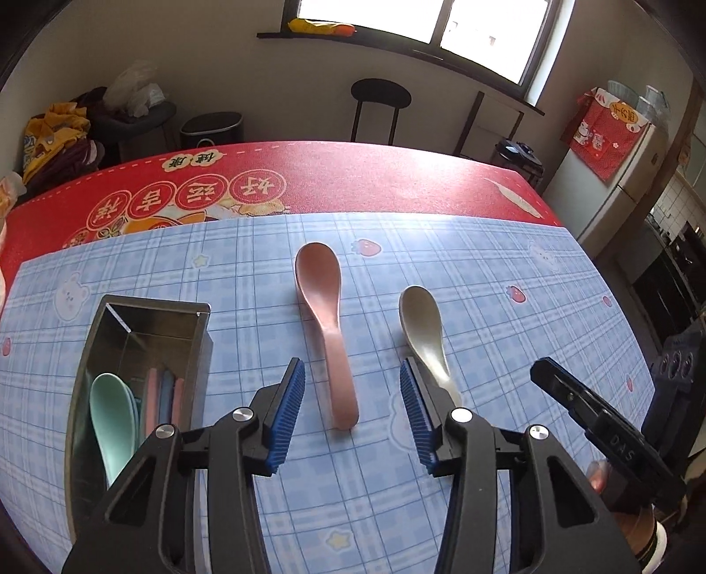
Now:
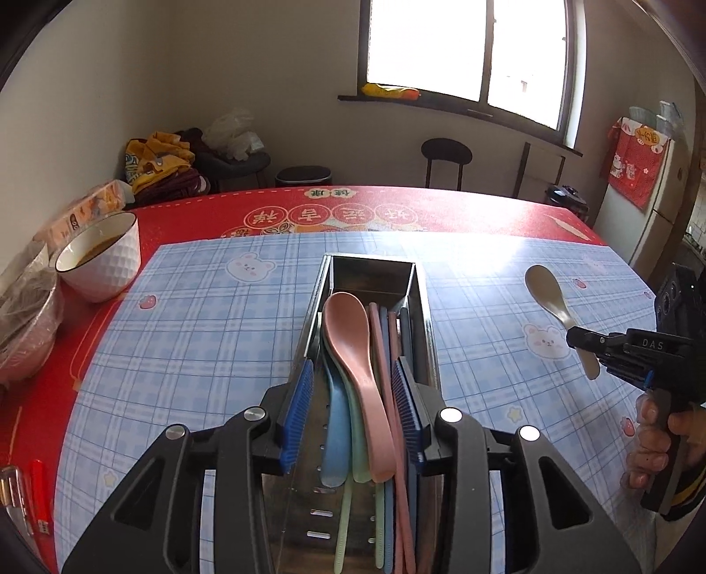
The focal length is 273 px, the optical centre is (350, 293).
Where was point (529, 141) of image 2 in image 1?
[483, 91]
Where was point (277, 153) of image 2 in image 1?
[185, 101]
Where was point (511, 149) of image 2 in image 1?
[461, 96]
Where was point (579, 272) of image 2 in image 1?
[519, 272]
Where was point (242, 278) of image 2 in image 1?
[61, 315]
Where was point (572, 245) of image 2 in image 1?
[517, 226]
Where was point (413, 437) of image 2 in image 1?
on the gripper
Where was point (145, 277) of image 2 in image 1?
[7, 310]
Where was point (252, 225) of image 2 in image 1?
[91, 226]
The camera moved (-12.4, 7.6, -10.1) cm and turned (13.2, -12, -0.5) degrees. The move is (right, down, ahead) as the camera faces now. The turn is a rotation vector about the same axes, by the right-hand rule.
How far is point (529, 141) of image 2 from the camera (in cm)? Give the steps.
Match in image 1: (483, 91)
Lens distortion: too large to triangulate
Depth ≈ 110.6 cm
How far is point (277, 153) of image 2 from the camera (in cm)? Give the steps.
Match in image 1: (185, 101)
Lens distortion: too large to triangulate
Depth ≈ 107.5 cm
